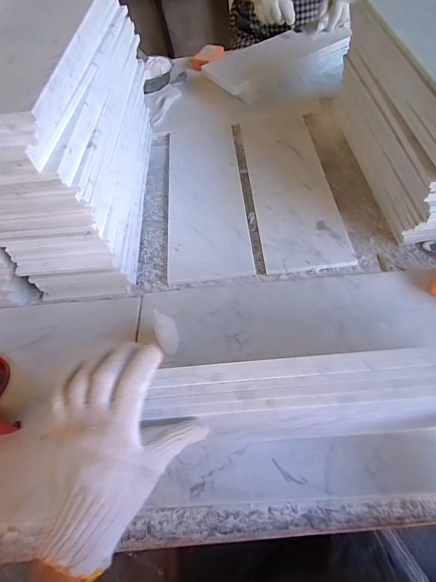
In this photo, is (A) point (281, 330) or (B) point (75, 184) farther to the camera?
(A) point (281, 330)

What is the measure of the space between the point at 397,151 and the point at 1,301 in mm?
707

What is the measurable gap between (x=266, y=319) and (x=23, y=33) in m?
0.504

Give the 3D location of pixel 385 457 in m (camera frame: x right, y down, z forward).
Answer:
(0.202, 0.200, 0.405)

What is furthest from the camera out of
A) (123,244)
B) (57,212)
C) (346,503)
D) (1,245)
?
(123,244)

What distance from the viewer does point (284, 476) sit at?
16.00 inches

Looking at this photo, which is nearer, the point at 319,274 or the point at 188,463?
the point at 188,463

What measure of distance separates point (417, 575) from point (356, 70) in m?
0.853

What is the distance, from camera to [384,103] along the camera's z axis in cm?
58.5

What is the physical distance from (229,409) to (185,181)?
0.543 m

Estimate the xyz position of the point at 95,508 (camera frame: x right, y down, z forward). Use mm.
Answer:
(-89, 160, 255)

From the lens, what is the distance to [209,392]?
316 mm

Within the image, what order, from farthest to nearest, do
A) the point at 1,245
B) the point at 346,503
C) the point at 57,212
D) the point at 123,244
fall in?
the point at 123,244, the point at 1,245, the point at 57,212, the point at 346,503

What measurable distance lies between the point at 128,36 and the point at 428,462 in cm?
80.8

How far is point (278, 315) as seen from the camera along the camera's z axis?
20.51 inches

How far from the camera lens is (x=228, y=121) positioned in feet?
2.742

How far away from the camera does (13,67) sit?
1.308ft

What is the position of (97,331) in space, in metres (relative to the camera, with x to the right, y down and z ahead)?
(-0.193, 0.064, 0.552)

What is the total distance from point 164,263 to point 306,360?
0.367 metres

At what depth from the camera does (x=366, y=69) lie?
63.3 cm

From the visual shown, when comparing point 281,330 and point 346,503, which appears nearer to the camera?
point 346,503

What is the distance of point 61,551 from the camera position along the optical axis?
24.5cm

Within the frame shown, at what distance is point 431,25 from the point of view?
0.493m
